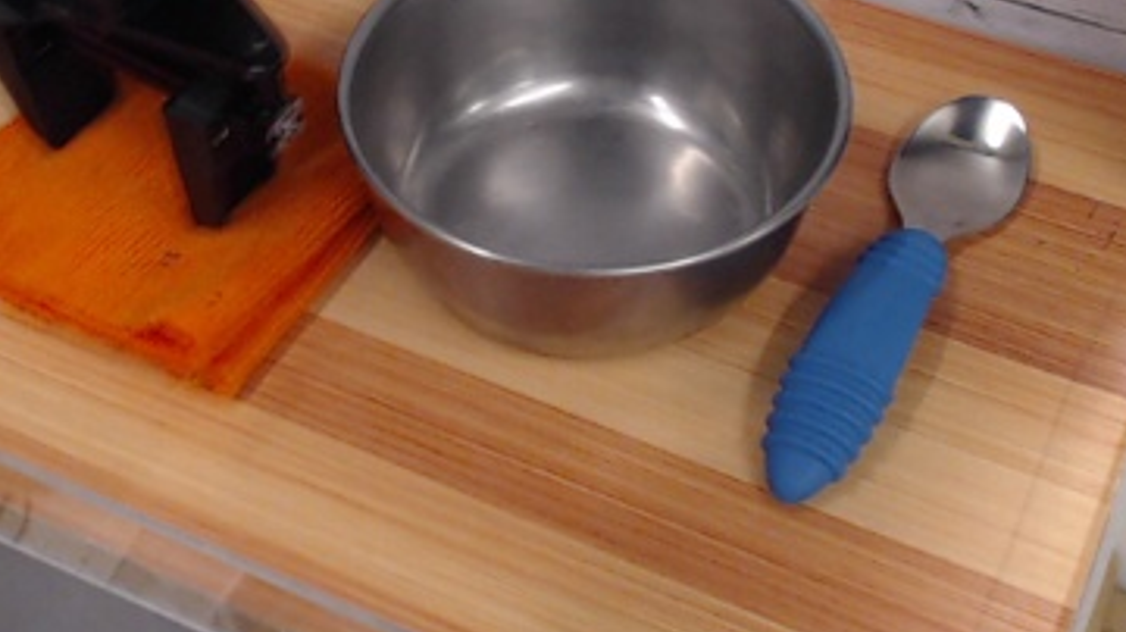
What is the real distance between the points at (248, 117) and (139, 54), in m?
0.038
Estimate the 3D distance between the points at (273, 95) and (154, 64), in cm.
3.6
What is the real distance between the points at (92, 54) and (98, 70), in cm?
0.5
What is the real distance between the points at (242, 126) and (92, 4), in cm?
4.4
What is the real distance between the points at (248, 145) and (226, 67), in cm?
2.5
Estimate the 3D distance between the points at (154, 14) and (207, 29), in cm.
1.5
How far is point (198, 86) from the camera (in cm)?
44.8
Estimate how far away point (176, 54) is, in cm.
43.1
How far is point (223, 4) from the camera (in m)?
0.441
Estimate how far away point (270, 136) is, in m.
0.438
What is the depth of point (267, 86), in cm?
43.2
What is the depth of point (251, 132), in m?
0.439
